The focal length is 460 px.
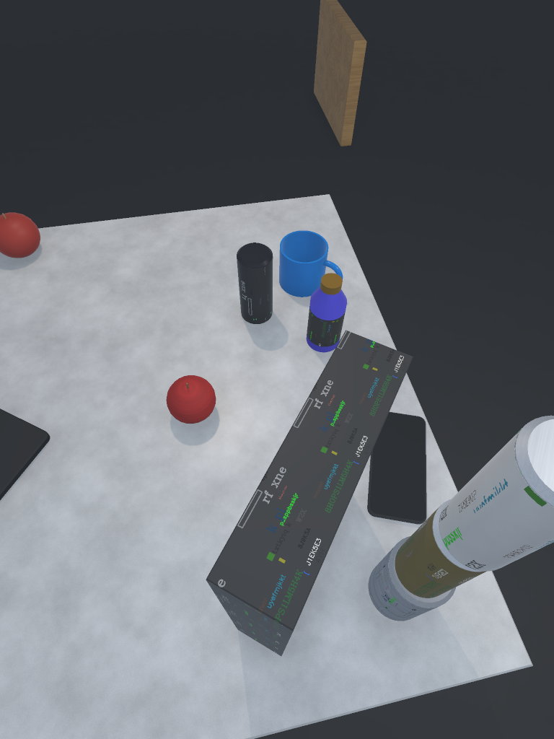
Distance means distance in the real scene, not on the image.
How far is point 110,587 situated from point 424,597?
35.6cm

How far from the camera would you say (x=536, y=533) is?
241mm

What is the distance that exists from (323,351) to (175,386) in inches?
9.58

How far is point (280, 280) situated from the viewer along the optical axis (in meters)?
0.812

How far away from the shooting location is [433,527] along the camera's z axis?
1.118ft

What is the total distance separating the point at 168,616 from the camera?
0.529 metres

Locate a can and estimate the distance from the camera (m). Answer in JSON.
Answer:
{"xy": [505, 503], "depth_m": 0.243}

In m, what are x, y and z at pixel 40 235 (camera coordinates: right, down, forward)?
(-0.454, -0.257, 0.888)

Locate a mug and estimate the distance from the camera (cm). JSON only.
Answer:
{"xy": [304, 273], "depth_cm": 75.9}

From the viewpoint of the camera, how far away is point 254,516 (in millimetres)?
283

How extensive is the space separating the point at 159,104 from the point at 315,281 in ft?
7.240

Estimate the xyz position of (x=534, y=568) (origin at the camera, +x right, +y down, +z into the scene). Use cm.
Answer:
(66.1, 51.0, 118.5)

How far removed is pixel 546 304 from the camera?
169.4cm

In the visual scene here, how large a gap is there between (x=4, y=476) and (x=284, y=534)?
492 millimetres

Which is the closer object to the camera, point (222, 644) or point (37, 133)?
point (222, 644)

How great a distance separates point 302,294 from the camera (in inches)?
31.51

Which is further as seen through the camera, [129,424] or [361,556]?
[129,424]

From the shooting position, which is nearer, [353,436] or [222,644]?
[353,436]

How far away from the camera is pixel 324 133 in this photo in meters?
2.317
